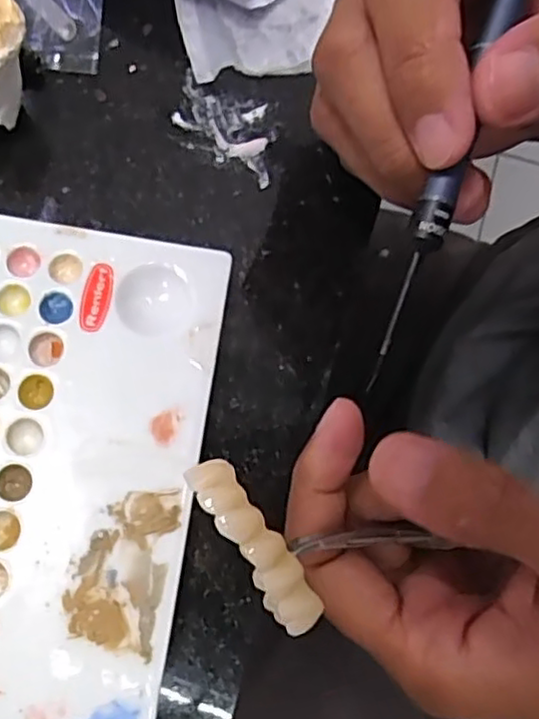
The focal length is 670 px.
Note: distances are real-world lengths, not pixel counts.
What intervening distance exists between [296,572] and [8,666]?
0.080 metres

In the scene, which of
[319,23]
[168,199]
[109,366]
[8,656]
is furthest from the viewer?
[319,23]

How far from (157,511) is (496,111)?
0.411ft

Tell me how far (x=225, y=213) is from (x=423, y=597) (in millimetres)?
136

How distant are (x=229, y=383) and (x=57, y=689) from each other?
0.335 feet

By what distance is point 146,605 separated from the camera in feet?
0.560

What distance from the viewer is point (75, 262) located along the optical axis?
20.5 cm

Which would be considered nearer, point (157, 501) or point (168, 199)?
point (157, 501)

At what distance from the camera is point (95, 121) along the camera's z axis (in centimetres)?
23.8

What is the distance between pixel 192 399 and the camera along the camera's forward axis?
19.5 cm

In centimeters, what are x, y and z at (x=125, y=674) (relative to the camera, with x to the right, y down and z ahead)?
(-3.8, 8.2, 16.3)

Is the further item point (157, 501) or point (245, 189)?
point (245, 189)

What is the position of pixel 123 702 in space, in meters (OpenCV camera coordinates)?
(-0.038, 0.089, 0.161)

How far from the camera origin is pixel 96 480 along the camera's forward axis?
0.180 meters

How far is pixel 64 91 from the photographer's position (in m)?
0.241

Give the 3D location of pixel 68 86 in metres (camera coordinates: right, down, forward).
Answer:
(-0.075, -0.098, 0.241)

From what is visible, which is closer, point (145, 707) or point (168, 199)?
point (145, 707)

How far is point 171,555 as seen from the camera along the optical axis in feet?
0.580

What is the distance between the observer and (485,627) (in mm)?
167

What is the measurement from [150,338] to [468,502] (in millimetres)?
97

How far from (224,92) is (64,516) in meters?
0.163

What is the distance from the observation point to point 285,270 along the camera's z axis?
0.229 m

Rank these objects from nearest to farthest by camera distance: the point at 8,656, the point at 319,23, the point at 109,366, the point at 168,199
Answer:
1. the point at 8,656
2. the point at 109,366
3. the point at 168,199
4. the point at 319,23
